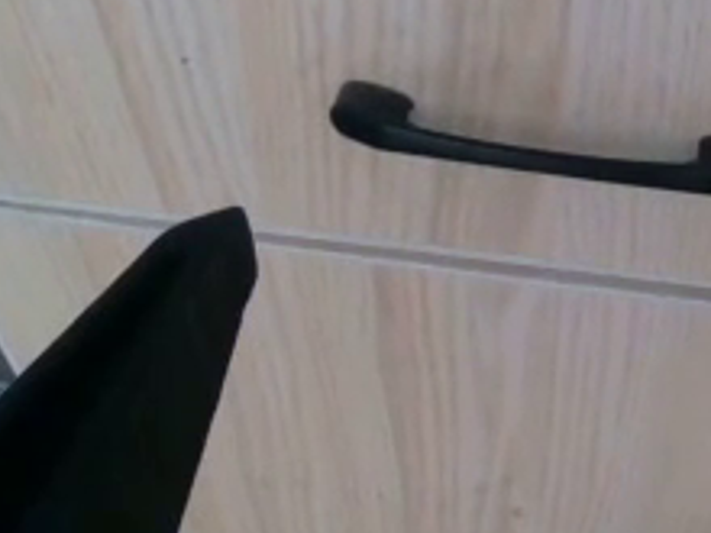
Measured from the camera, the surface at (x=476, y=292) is 358mm away.
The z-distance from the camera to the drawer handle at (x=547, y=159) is 279mm.
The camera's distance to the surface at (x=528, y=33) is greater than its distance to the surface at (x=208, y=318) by 152mm.
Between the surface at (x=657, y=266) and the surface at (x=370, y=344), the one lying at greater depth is the surface at (x=370, y=344).
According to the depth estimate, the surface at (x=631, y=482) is 425mm from the camera.
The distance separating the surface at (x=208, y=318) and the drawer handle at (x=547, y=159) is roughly 174mm.
